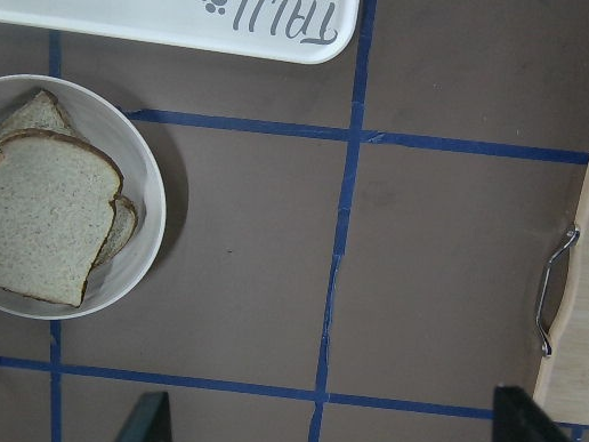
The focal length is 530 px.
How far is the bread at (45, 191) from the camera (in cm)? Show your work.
Physical span: about 12.9 cm
Edges: (7, 289), (68, 136)
Span in pixels = sqrt((68 - 7)^2 + (289 - 136)^2) = 165 px
Distance from the camera = focal length * physical span / span in pixels = 530 * 12.9 / 165 = 41.4 cm
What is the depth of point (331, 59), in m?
0.414
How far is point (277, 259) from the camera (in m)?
0.455
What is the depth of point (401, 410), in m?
0.484
